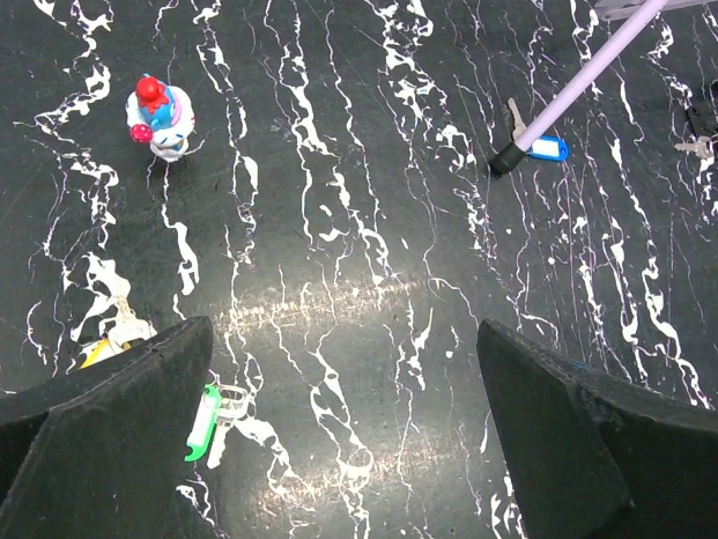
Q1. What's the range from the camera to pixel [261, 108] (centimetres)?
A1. That's 36.1 centimetres.

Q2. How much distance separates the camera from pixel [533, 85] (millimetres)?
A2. About 454 millimetres from the camera.

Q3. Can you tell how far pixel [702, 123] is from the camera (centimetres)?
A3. Maybe 51.8 centimetres.

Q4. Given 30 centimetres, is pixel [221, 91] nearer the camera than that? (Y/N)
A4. N

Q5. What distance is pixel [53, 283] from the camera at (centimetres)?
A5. 28.9 centimetres.

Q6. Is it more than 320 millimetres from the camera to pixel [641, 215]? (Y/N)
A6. Y

